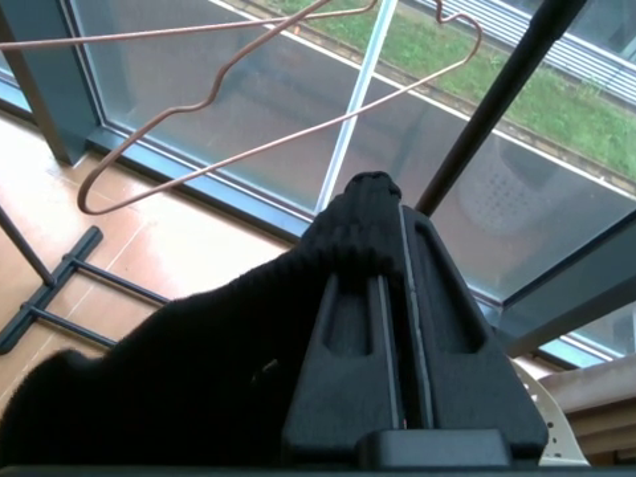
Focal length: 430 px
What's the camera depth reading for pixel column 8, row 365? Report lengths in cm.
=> 106
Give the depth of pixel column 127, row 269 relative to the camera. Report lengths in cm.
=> 122
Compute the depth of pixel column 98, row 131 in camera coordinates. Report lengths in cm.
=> 139
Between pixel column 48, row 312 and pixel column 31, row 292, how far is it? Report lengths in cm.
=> 7
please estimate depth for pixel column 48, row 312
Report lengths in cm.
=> 113
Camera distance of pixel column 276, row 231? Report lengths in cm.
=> 137
